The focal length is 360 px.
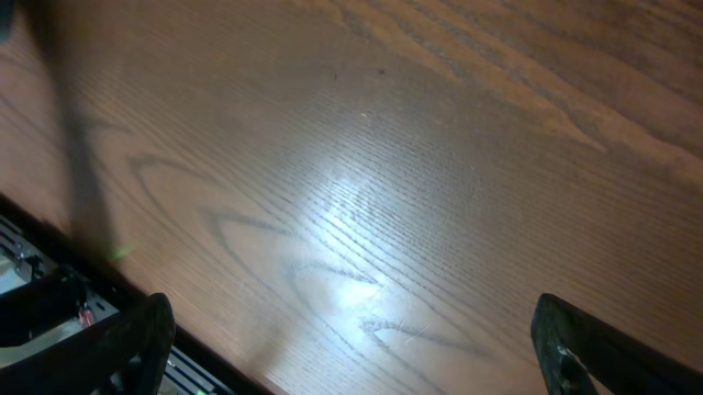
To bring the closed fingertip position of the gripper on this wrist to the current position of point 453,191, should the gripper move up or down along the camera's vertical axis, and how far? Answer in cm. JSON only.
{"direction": "up", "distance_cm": 3.8}

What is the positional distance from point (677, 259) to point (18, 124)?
0.68 meters

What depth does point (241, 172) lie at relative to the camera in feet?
1.12

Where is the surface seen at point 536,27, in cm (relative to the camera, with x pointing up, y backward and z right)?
(10.9, -22.9, 12.2)

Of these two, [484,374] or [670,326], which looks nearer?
[670,326]

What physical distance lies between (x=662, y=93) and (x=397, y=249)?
0.672 feet

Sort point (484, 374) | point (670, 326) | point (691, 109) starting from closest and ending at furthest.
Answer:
point (691, 109)
point (670, 326)
point (484, 374)

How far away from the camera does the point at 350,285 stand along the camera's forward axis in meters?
0.33

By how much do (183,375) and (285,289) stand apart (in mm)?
189

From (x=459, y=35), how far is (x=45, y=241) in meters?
0.55

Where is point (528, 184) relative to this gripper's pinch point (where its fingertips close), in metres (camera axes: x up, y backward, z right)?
(0.043, -0.160, 0.130)

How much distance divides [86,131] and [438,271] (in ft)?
1.35

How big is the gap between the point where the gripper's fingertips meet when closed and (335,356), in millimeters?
290

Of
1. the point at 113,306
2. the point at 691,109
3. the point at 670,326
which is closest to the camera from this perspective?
the point at 691,109

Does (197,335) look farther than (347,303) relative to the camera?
Yes

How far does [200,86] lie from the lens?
1.090 ft

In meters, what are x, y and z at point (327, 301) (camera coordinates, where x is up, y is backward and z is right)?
(-0.101, -0.342, -0.019)

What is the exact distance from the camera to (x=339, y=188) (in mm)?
308

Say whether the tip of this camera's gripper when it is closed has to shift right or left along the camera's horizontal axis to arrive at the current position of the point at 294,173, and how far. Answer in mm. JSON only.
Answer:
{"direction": "left", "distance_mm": 47}

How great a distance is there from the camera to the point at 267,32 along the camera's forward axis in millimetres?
295

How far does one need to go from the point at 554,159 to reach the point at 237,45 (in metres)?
0.27

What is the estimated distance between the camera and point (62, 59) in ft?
1.27

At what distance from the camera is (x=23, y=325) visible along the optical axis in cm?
38.4

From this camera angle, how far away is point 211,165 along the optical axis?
35.1cm

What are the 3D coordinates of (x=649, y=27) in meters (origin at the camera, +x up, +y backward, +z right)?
(0.100, -0.210, 0.179)

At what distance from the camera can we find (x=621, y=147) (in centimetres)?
22.9

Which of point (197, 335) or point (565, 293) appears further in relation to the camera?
point (197, 335)
